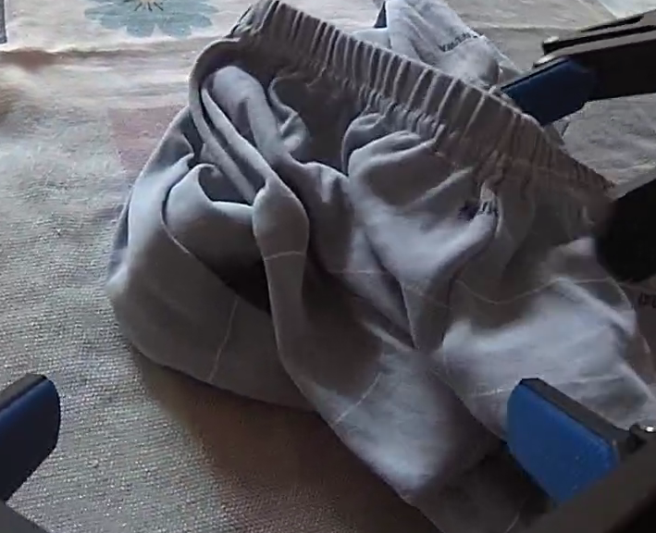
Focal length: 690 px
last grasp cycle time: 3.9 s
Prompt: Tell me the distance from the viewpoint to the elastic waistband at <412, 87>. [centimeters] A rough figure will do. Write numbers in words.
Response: Twenty-one centimetres.

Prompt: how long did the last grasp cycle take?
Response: 3.9 s

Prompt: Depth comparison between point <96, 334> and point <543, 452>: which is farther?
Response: Point <96, 334>.

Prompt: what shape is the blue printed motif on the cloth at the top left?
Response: It's shaped like a flower with rounded petals.

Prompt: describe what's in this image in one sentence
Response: A crumpled grey garment with a gathered elastic waistband lies on a woven cloth with a floral print, with black and blue gripper fingers around the edges.

